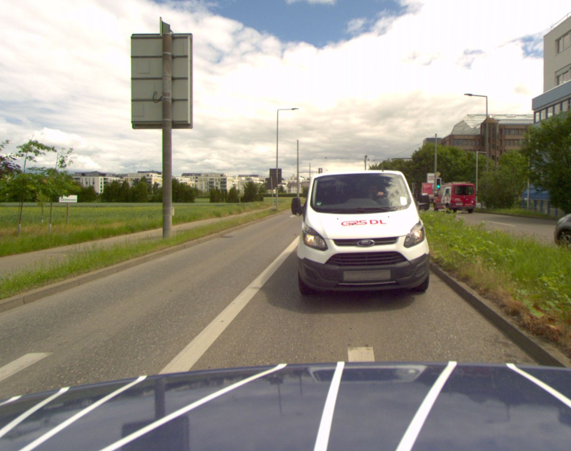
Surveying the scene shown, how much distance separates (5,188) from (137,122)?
11.8 metres

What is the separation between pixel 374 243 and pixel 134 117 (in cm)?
1152

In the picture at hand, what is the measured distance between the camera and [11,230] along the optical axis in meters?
24.2

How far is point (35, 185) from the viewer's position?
22462 millimetres

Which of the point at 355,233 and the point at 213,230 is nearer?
the point at 355,233

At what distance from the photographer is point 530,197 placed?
34.6 meters

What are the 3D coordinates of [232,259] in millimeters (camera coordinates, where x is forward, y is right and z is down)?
(9269, -1301, 880)

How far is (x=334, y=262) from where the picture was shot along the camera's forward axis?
13.7 feet

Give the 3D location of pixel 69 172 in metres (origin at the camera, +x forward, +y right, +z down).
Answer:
(20.79, -11.82, -3.09)

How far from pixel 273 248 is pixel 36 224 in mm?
23328

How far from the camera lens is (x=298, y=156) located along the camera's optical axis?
5674cm

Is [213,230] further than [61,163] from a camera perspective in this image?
No

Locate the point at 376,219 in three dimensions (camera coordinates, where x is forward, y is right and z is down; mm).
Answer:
(4549, 1315, -81)

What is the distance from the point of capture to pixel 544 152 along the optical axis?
17368mm

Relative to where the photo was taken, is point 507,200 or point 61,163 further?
point 507,200

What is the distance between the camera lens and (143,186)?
7563 cm

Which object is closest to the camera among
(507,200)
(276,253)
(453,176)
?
(276,253)

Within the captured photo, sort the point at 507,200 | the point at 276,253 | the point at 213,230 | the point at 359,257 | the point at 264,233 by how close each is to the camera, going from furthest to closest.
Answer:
the point at 507,200, the point at 264,233, the point at 213,230, the point at 276,253, the point at 359,257

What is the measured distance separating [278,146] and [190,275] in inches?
1058

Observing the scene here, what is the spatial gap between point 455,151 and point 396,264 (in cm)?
7469

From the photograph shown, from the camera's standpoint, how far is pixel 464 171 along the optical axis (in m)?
65.6

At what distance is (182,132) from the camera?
12668mm

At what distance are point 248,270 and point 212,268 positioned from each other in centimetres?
97
